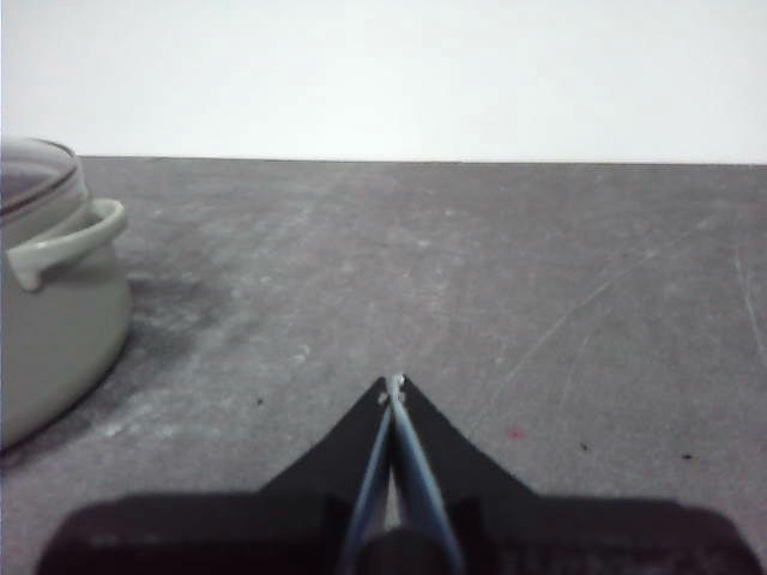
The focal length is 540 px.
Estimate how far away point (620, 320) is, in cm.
40.3
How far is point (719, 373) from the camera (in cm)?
34.5
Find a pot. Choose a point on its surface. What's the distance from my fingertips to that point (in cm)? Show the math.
Where the fingertips would meet: at (392, 390), depth ≈ 13.4 cm
Pot: at (54, 312), depth ≈ 30.2 cm
Forward = object depth - fingertip depth = 30.2 - 13.4 = 16.8 cm
Right of the fingertips ≈ -18.8 cm
Down from the fingertips ≈ -1.1 cm
Distance = √(forward² + right² + down²) = √(16.8² + (-18.8)² + (-1.1)²) = 25.2 cm
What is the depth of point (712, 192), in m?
0.616
